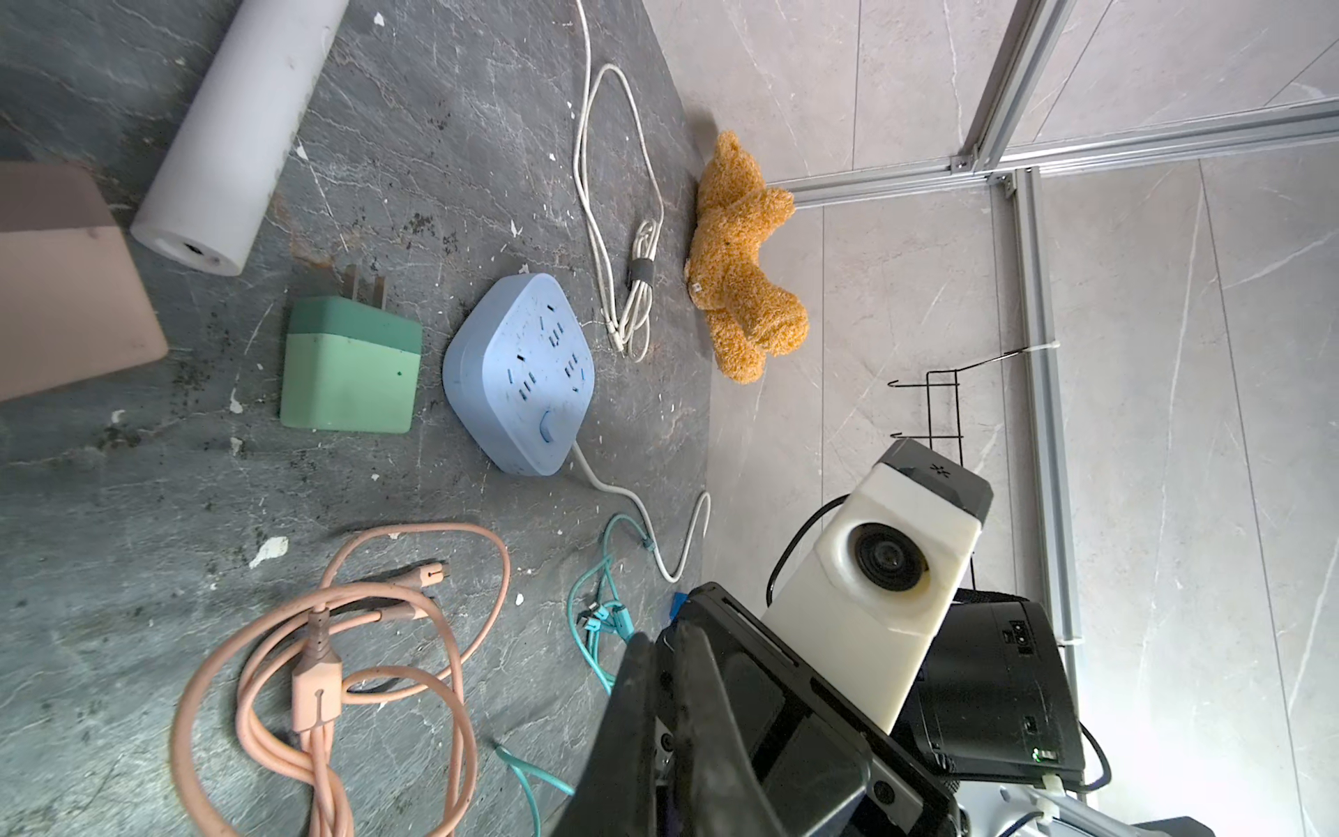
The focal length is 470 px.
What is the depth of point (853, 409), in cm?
74.1
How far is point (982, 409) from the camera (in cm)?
67.9
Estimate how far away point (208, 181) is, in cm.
13.7
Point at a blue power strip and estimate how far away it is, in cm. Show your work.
Location: (519, 370)
Edge pixels: (483, 297), (562, 466)
Apparent size = √((562 − 483)² + (466 − 297)²) = 187 px
Actual size ≈ 10.6 cm
Distance from the camera = focal length × actual size ÷ apparent size = 470 × 10.6 ÷ 187 = 26.6 cm
